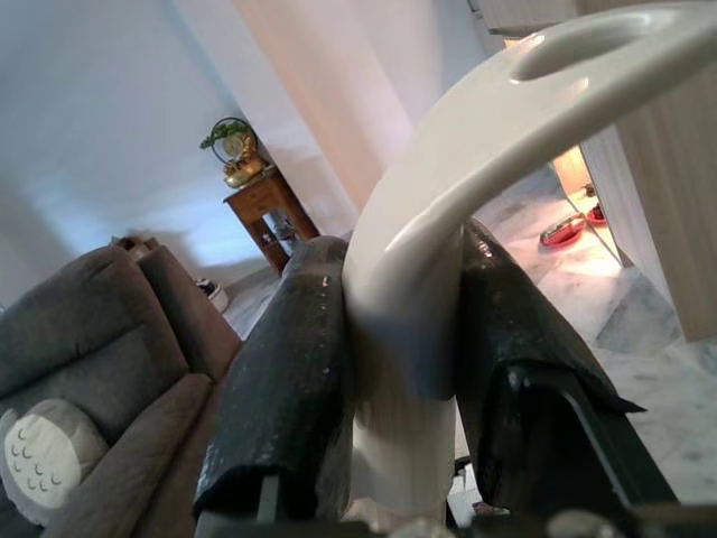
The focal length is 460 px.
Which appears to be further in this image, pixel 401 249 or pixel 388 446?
pixel 388 446

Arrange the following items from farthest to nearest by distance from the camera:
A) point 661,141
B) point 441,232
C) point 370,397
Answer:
1. point 661,141
2. point 370,397
3. point 441,232

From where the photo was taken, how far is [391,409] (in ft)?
0.264

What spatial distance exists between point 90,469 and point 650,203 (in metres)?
1.350

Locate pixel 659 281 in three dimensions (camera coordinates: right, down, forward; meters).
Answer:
(0.719, 0.044, 1.102)

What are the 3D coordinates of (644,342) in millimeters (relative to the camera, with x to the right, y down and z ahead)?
(714, 199, 1150)

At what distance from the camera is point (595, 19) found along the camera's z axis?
67 millimetres

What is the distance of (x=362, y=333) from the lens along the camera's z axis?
69 mm

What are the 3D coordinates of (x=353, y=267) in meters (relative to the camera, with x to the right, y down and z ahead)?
(-0.001, 0.001, 0.068)

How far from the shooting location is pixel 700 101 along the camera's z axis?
0.860 metres

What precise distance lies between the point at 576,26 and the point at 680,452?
43.31 inches

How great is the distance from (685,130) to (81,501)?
136.6 cm

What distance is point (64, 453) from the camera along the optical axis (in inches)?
39.51

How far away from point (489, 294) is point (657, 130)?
1039 millimetres

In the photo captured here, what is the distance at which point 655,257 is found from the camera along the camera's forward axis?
3.381 feet

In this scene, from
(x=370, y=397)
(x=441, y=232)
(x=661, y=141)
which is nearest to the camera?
(x=441, y=232)

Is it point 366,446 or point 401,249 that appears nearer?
point 401,249

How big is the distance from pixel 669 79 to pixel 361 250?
0.049 meters

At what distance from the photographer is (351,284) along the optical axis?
0.067m

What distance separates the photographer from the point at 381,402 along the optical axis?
79 mm

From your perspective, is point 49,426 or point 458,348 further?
point 49,426

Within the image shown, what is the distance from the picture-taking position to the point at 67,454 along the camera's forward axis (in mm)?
1002

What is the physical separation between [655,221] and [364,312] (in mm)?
1114
